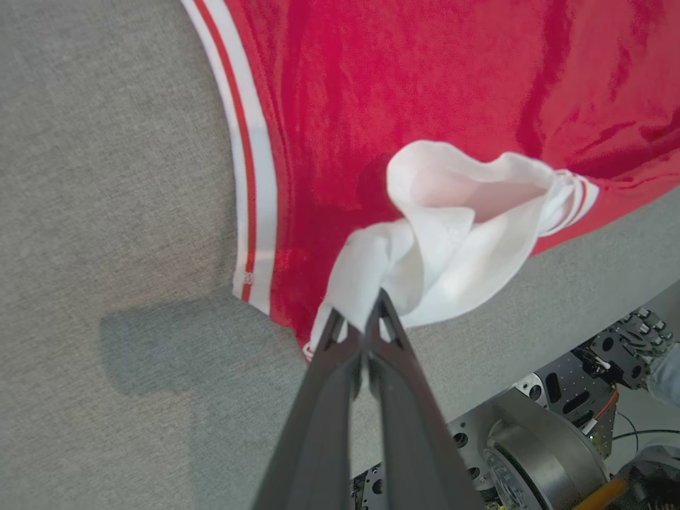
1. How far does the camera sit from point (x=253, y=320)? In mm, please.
183
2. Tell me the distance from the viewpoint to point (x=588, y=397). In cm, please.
56.6
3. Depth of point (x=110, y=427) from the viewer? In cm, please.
18.2
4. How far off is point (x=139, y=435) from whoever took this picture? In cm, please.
18.7
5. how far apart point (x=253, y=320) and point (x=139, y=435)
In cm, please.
8.3
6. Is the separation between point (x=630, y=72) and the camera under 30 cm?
yes
